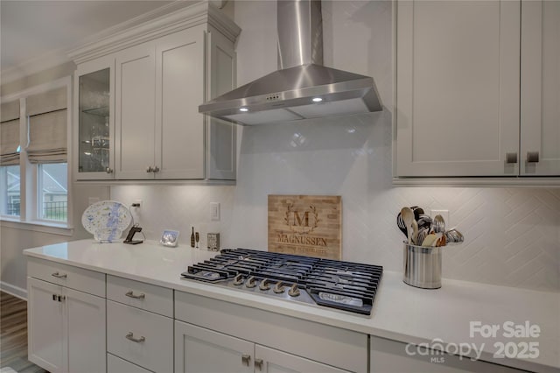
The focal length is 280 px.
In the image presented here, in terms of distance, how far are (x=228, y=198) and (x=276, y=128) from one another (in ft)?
1.99

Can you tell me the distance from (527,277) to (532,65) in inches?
36.1

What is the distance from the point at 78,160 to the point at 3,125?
2.37 m

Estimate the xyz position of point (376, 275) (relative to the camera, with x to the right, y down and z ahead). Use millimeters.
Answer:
(466, 428, 1371)

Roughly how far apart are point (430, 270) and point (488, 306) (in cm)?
24

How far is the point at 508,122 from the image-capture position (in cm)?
108

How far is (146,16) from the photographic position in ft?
7.13

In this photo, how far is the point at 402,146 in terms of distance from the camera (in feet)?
4.09

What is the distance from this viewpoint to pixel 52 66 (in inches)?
123

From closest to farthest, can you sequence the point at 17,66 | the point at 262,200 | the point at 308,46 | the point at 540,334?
1. the point at 540,334
2. the point at 308,46
3. the point at 262,200
4. the point at 17,66

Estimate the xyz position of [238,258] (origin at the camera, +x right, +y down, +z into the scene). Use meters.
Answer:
(-0.24, 0.42, 1.66)

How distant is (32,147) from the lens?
3316 mm

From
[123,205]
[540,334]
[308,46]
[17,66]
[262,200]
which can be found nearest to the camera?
[540,334]

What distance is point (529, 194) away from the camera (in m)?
1.28

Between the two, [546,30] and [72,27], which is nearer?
[546,30]

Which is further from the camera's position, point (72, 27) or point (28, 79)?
point (28, 79)

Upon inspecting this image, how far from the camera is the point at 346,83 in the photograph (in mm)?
1164

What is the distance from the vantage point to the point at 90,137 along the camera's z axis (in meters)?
2.28

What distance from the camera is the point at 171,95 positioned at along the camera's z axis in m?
1.86

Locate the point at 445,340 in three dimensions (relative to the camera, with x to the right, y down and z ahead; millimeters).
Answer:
(516, 478, 886)

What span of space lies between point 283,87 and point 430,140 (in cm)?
68

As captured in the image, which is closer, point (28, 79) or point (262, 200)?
point (262, 200)

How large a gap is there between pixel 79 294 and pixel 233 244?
972 mm
